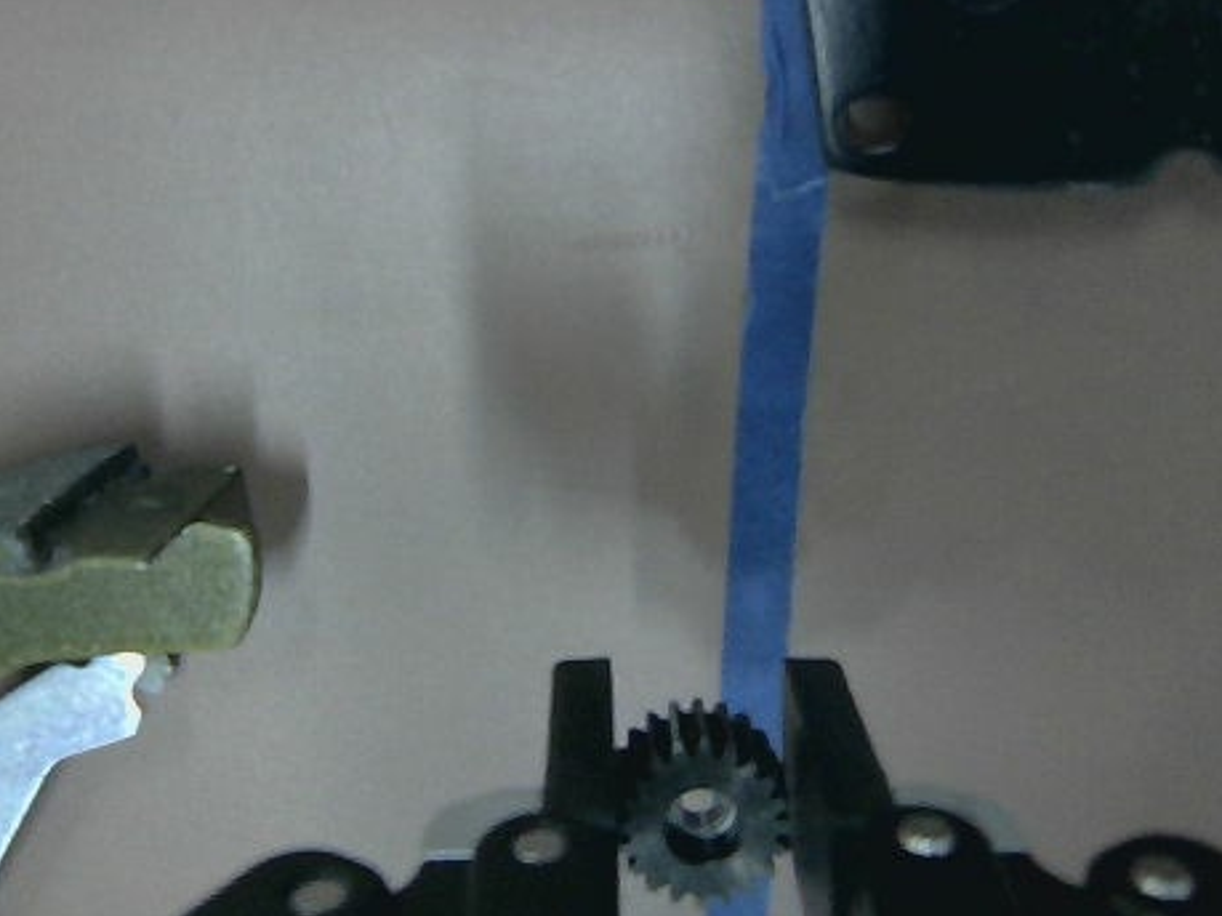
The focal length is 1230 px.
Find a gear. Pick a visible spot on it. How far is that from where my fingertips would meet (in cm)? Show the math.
Where the fingertips would meet: pixel (696, 735), depth ≈ 16.0 cm
Gear: pixel (704, 773), depth ≈ 14.1 cm
Ahead = object depth - fingertip depth = 14.1 - 16.0 = -1.9 cm
Right of the fingertips ≈ -0.1 cm
Down from the fingertips ≈ -0.3 cm
Straight-line distance = √(ahead² + right² + down²) = √((-1.9)² + (-0.1)² + (-0.3)²) = 1.9 cm
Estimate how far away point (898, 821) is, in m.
0.115
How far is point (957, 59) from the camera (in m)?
0.155
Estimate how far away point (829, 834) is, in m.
0.113
